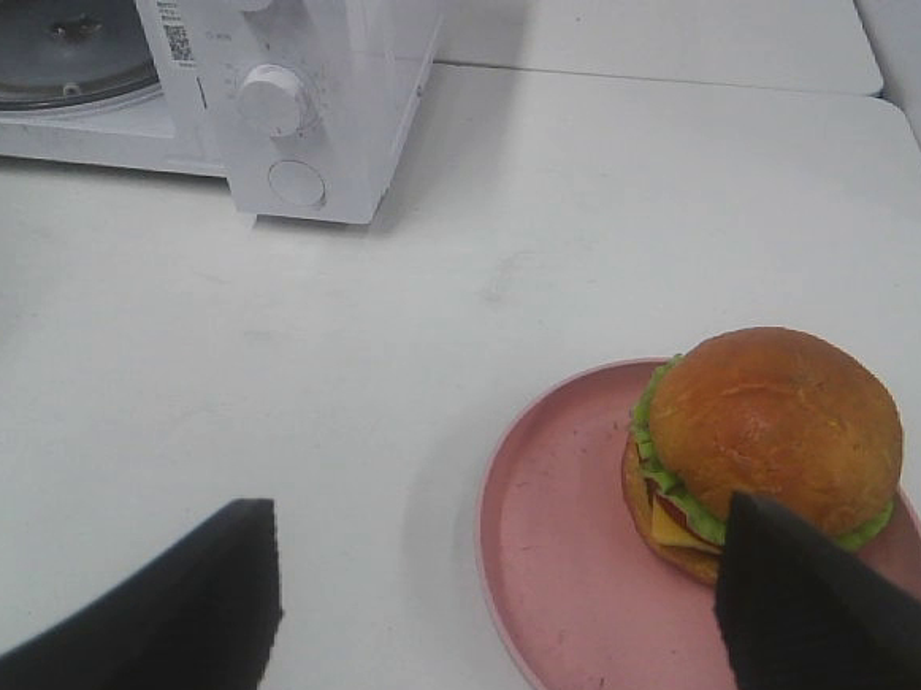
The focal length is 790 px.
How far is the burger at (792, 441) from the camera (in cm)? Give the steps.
Real size ≈ 12.3 cm
Opposite edges: (622, 481), (899, 417)
Size in pixels = √((899 − 622)² + (481 − 417)²) = 284 px
Distance = focal length × real size ÷ size in pixels = 790 × 12.3 ÷ 284 = 34.2 cm
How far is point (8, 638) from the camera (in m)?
0.357
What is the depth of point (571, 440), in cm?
42.3
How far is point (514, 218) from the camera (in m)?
0.564
